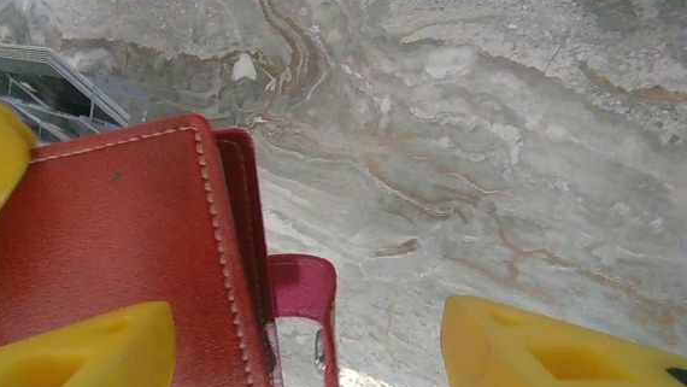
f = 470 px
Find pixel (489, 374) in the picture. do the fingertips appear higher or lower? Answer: higher
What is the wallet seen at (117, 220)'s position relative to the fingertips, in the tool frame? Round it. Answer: left by 4 cm, up by 1 cm and forward by 2 cm
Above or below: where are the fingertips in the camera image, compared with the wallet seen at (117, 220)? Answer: below
